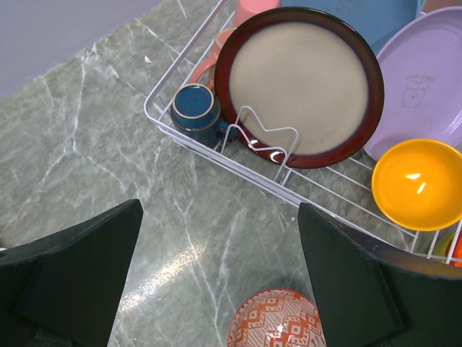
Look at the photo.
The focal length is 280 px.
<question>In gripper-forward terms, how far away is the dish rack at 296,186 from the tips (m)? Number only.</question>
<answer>0.176</answer>
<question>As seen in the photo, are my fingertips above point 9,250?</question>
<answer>yes</answer>
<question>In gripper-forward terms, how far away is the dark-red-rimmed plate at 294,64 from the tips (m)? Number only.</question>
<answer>0.218</answer>
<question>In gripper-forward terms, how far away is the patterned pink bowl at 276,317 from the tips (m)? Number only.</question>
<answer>0.009</answer>
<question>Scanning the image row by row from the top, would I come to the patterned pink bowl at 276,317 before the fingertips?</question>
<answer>no</answer>
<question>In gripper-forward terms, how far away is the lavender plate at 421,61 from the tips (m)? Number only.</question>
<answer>0.258</answer>
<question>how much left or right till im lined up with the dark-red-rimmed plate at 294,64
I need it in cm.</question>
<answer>7.5 to the right</answer>
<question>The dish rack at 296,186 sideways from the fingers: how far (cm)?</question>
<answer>10.2 to the right</answer>
